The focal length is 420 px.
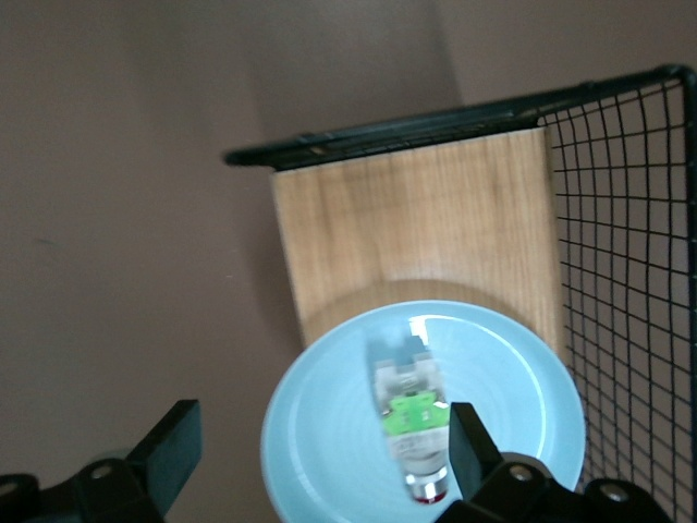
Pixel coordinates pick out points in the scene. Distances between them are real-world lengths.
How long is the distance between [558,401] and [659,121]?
0.29 m

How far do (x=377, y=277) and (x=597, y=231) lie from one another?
0.873 feet

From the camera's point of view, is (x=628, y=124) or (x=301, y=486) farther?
(x=628, y=124)

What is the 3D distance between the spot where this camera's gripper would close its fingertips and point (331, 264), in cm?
9.7

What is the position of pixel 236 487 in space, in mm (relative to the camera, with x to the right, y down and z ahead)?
(-122, 235, 446)

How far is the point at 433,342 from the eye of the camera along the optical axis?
0.24m

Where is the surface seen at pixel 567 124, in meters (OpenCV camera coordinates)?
(0.193, -0.126, 0.374)

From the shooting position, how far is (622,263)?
398 millimetres

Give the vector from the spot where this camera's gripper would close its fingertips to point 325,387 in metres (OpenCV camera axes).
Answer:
(-0.005, 0.008, 0.080)

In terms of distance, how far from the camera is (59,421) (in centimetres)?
43.0

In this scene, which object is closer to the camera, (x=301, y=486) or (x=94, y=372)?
(x=301, y=486)

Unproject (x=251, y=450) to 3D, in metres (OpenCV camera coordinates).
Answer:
(-0.105, 0.192, 0.437)

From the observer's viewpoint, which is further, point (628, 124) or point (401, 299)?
point (628, 124)

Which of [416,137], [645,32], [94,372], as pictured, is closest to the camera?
[416,137]

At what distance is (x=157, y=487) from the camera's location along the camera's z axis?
0.385 ft

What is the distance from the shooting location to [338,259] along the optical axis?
0.779 ft

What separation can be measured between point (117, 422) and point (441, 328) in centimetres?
37.2

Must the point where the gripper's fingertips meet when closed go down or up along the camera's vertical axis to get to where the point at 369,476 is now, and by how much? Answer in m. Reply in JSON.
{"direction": "down", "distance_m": 0.068}

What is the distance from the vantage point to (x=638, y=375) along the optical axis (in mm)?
407

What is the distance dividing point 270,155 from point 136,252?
0.967ft

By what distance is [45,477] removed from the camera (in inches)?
17.41

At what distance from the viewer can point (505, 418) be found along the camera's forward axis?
0.26 metres

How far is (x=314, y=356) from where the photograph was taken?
0.758 feet

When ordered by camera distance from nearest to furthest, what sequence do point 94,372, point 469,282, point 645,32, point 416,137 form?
point 416,137
point 469,282
point 645,32
point 94,372

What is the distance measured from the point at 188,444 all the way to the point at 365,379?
122mm

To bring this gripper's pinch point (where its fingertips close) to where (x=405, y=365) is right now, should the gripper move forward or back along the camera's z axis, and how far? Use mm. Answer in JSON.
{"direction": "forward", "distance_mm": 79}

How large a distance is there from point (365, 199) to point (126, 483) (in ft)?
0.55
